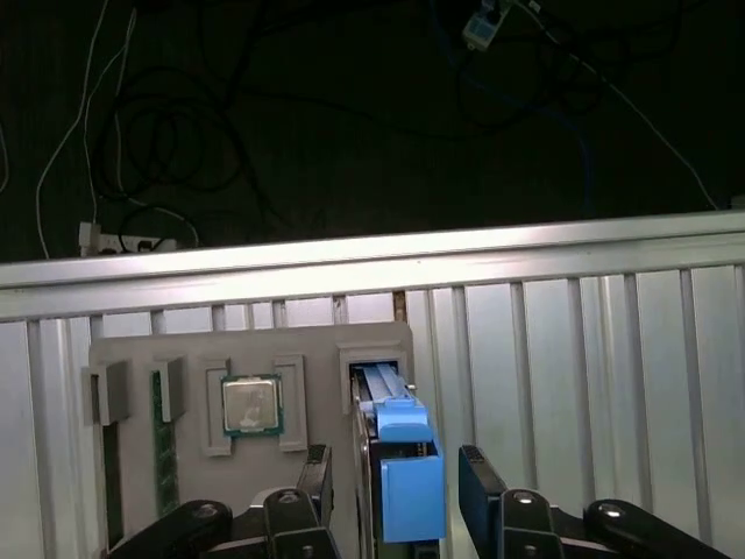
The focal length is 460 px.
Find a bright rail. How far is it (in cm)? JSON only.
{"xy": [373, 263], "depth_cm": 30.7}
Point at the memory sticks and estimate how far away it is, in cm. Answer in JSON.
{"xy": [164, 454], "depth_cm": 27.4}
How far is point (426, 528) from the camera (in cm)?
14.6
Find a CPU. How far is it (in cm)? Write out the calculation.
Pixel: (249, 405)
Opposite edges: (223, 407), (282, 403)
Span in pixels = sqrt((282 - 223)^2 + (407 - 403)^2) = 59 px
Real span ≈ 3.6 cm
Depth = focal length * real span / span in pixels = 460 * 3.6 / 59 = 28.1 cm
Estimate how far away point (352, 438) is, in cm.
29.5
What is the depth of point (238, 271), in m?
0.302
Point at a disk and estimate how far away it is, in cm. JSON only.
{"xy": [409, 489], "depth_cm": 14.6}
